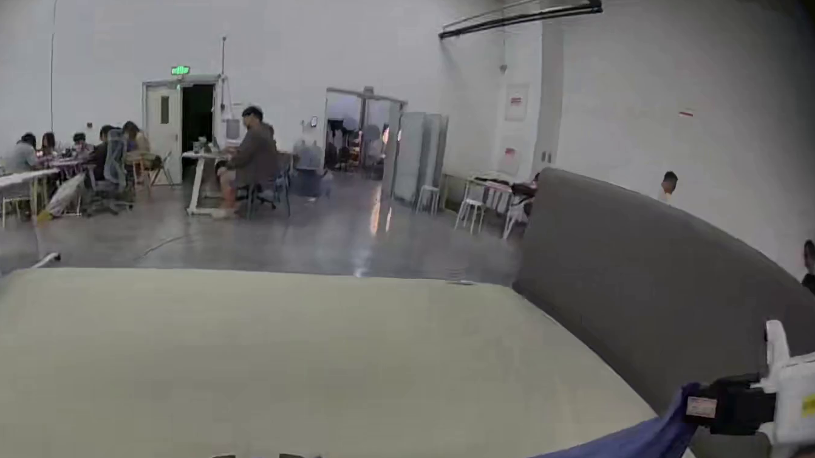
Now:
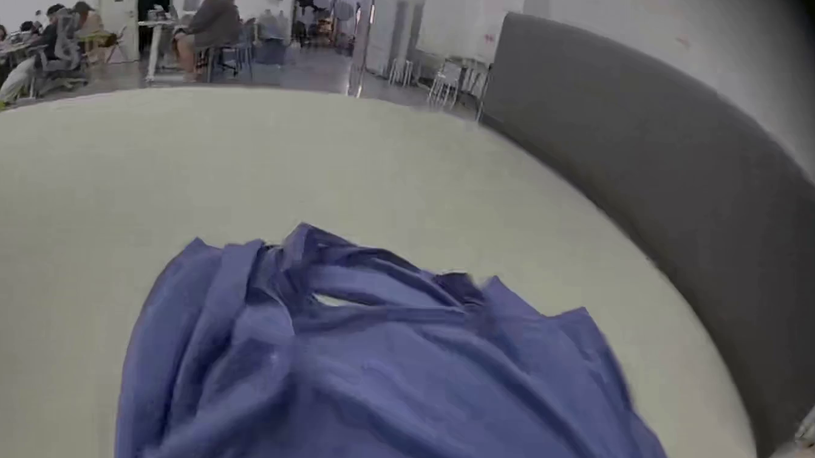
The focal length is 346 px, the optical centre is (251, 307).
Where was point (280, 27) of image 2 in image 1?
[314, 157]
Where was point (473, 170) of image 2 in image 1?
[506, 382]
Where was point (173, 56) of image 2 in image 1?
[214, 186]
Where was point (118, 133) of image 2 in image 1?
[177, 352]
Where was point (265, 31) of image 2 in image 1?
[300, 162]
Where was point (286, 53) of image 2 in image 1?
[320, 184]
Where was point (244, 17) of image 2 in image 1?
[281, 150]
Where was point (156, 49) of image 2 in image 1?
[200, 181]
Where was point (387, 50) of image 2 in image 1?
[414, 176]
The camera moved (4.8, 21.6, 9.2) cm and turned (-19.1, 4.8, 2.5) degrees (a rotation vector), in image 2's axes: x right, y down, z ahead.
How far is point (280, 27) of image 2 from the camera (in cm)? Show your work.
Match in image 1: (314, 157)
Lens distortion: too large to triangulate
Estimated depth ≈ 466.5 cm
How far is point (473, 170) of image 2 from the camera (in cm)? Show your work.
Match in image 1: (506, 382)
Lens distortion: too large to triangulate
Estimated depth ≈ 60.9 cm
